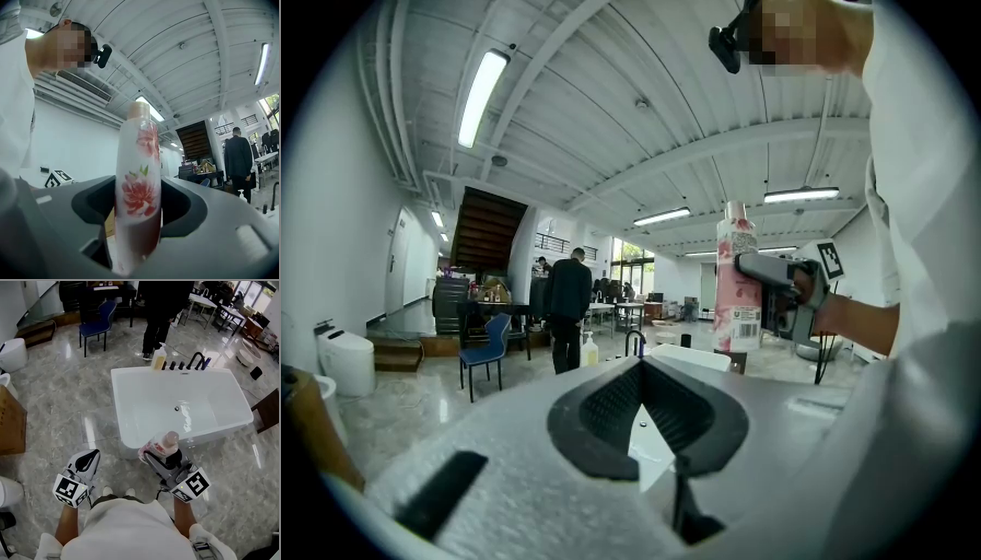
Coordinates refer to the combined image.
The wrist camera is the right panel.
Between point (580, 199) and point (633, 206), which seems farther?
point (633, 206)

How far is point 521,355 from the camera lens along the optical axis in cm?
218.1

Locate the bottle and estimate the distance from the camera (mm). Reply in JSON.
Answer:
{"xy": [735, 278], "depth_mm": 195}

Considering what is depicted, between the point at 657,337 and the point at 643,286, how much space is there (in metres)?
2.172

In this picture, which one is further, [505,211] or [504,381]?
[505,211]

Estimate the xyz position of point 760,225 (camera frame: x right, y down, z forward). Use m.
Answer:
(3.131, -1.311, 3.417)

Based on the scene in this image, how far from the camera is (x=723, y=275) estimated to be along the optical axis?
0.669ft

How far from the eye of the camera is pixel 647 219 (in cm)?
314.4

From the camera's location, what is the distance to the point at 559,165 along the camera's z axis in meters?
2.017

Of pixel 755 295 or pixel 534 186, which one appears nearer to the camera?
pixel 755 295

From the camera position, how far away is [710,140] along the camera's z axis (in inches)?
56.75

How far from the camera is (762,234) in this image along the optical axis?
4008mm

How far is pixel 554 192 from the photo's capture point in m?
2.774

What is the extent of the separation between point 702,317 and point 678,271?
231.4 centimetres

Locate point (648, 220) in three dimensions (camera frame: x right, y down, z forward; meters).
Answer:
(0.290, -1.126, 3.143)

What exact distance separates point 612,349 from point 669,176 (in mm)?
3177

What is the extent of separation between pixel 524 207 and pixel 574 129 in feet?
7.599

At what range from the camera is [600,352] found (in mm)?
2796
